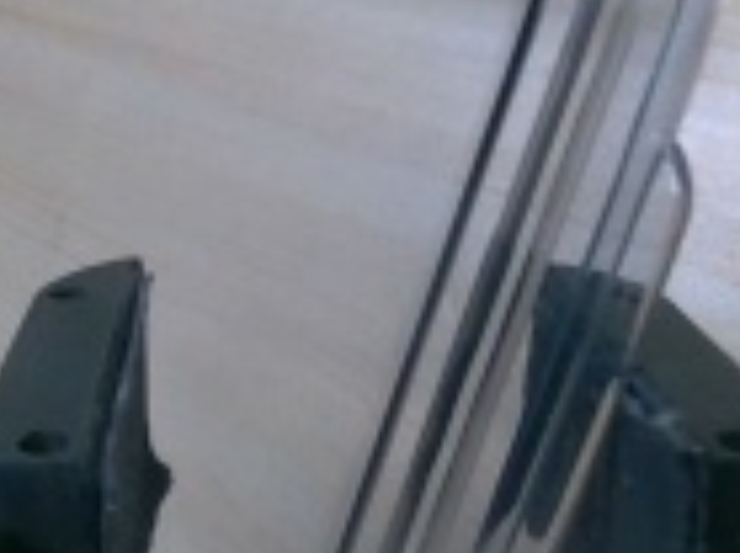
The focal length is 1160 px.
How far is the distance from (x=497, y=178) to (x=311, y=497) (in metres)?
0.038

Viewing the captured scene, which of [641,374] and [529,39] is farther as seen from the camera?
[529,39]

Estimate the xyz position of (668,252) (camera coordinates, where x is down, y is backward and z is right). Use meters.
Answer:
(-0.002, -0.100, 0.025)

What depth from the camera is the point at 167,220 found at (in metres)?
0.140

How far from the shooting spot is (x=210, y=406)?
5.17 inches

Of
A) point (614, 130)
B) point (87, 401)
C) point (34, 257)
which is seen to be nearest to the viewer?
point (87, 401)

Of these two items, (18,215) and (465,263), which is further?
(18,215)

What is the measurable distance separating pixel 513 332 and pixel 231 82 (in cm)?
5.0

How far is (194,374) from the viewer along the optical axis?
133 millimetres

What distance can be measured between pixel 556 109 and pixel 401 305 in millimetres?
25

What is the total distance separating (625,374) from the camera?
0.277 ft

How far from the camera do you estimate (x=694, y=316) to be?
3.93 inches

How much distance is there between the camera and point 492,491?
11.1 centimetres

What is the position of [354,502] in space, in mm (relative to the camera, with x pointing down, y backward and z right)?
(23, -119, -2)

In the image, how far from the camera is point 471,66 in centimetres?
12.3

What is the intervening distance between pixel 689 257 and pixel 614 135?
17 mm

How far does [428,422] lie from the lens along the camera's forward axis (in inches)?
4.59

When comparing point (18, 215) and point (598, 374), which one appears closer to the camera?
point (598, 374)

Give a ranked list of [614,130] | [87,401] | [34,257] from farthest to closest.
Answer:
[34,257], [614,130], [87,401]

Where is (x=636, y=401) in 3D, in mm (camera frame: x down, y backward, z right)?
(8, -81, 18)

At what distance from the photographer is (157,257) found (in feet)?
0.459
